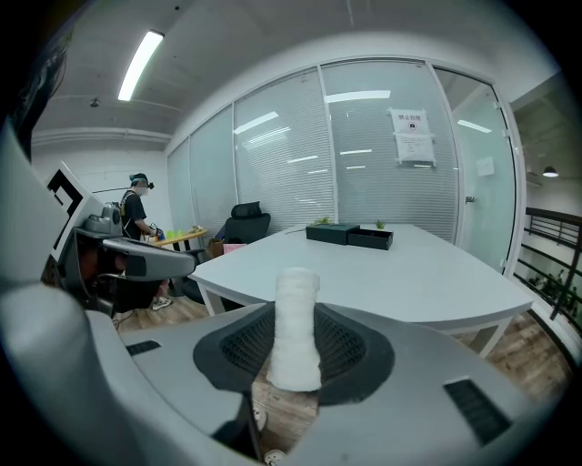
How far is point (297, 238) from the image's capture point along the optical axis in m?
0.825

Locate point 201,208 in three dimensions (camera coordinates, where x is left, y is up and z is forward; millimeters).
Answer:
(1471, 414, 1956)

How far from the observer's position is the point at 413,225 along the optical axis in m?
0.886

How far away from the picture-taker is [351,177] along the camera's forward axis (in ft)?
3.508

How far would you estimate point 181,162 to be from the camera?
6.620ft

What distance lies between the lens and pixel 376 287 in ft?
0.921

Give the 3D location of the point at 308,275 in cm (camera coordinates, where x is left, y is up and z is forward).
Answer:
(-1.3, -3.4, 11.2)

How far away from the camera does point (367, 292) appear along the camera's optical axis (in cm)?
26.7

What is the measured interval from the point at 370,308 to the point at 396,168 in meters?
1.189

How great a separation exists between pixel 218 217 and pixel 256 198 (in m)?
0.751

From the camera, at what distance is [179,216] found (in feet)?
7.716

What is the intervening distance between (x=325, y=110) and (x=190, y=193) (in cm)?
235.0

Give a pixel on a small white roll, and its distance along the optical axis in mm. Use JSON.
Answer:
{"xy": [295, 329], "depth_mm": 93}

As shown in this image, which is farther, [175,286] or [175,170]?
[175,170]

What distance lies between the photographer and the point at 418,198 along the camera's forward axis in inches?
34.51

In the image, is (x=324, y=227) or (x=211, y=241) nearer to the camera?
(x=324, y=227)

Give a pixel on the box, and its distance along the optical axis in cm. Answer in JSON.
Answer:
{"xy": [331, 232], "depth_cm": 63.4}

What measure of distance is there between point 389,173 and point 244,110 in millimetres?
1772
